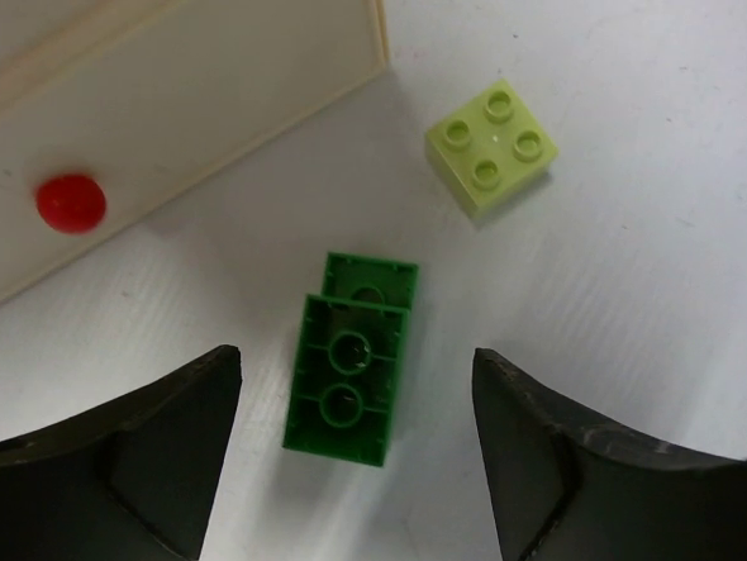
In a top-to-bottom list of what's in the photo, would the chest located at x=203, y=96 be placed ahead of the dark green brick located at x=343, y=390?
yes
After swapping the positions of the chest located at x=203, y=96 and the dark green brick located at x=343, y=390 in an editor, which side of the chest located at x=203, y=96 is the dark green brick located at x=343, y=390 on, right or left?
left
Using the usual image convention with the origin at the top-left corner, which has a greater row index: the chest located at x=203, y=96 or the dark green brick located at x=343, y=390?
the dark green brick
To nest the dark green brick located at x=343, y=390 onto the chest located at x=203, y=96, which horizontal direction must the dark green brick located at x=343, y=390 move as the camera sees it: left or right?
left
